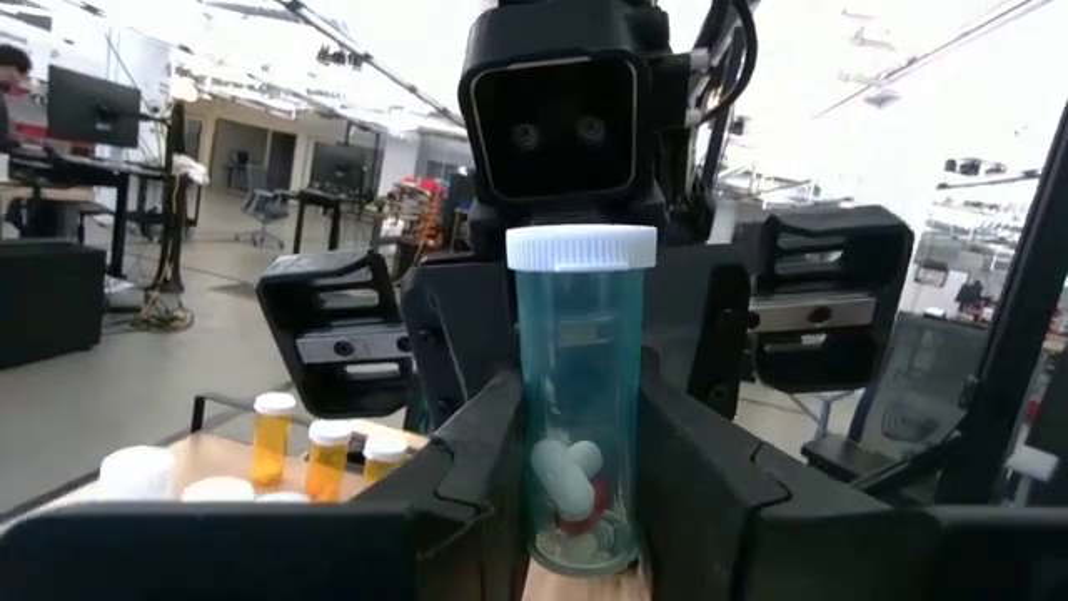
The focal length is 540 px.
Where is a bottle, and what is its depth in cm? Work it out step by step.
Location: (276, 403)
Opposite edges: (271, 487), (275, 393)
Size in pixels = √((275 - 271)² + (487 - 393)²) = 94 px
Physical size ≈ 6.8 cm
Distance from the camera = focal length · physical size / size in pixels = 540 · 6.8 / 94 = 39.1 cm
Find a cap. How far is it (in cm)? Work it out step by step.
Location: (551, 249)
Opposite edges: (506, 247), (654, 247)
Size in pixels = 654 - 506 = 148 px
Physical size ≈ 2.5 cm
Distance from the camera = focal length · physical size / size in pixels = 540 · 2.5 / 148 = 9.1 cm
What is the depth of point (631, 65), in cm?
14.4
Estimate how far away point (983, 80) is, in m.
3.768
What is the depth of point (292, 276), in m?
0.187
